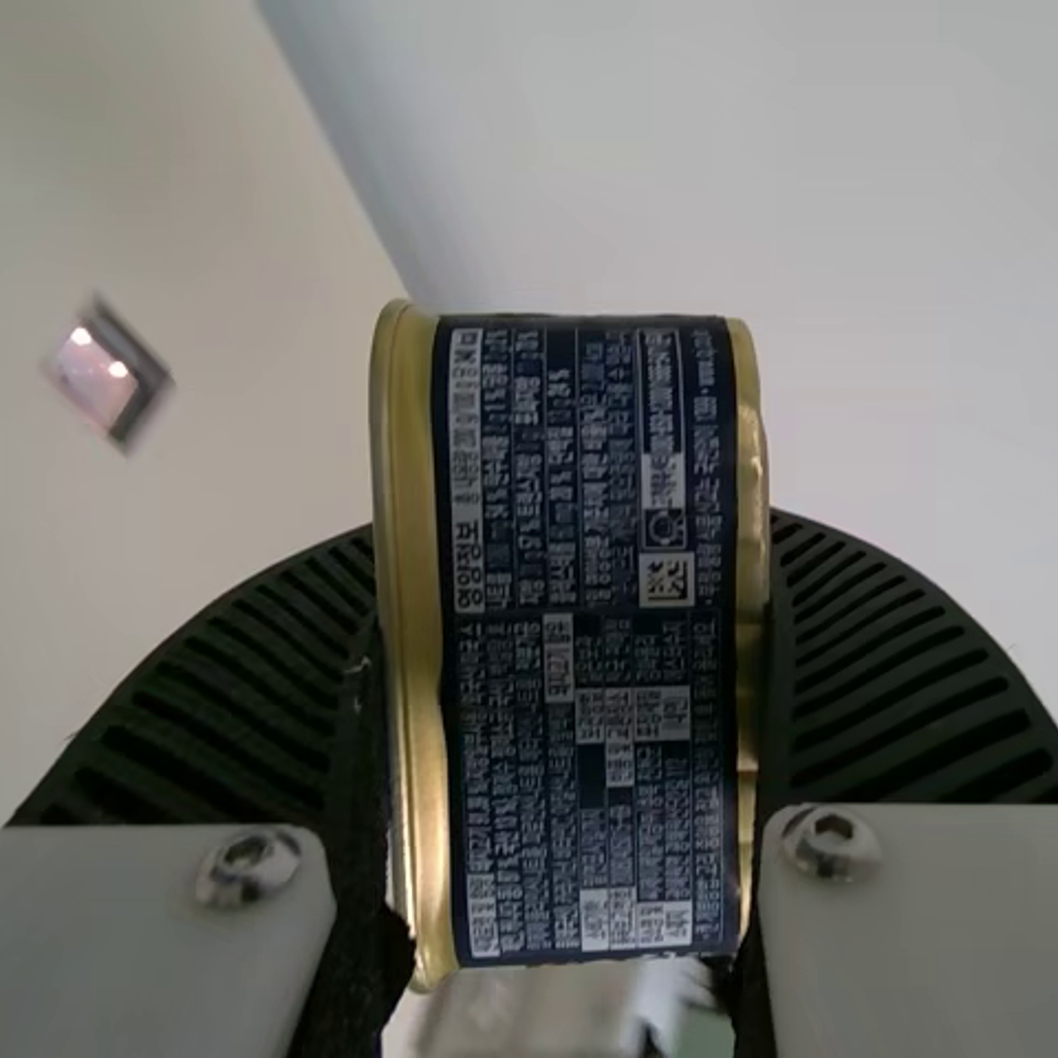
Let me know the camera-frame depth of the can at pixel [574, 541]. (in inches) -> 4.0 inches.
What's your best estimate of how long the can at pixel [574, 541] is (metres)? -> I'd put the can at pixel [574, 541] at 0.080 metres.
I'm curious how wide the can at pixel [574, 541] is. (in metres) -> 0.045 metres
